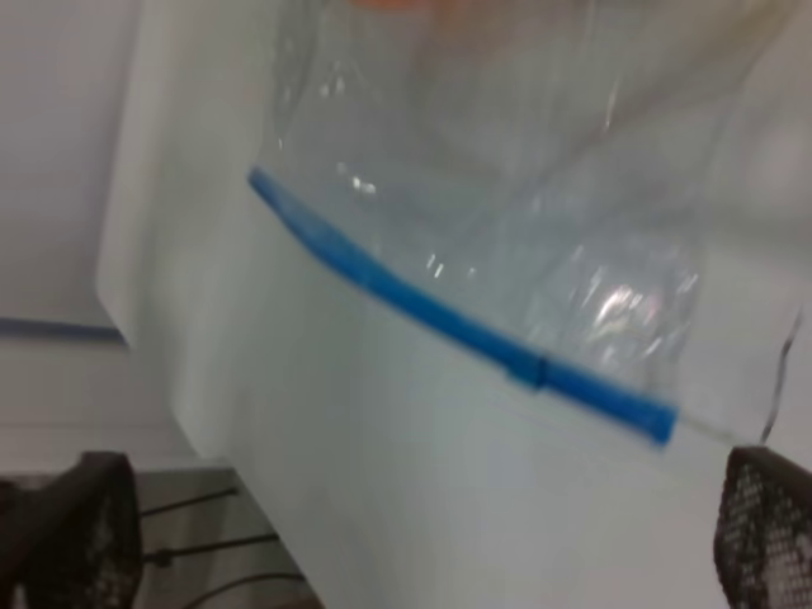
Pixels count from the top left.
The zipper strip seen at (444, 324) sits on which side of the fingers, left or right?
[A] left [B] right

[B] right

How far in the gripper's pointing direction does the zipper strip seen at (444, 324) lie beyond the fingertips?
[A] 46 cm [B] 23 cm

[B] 23 cm

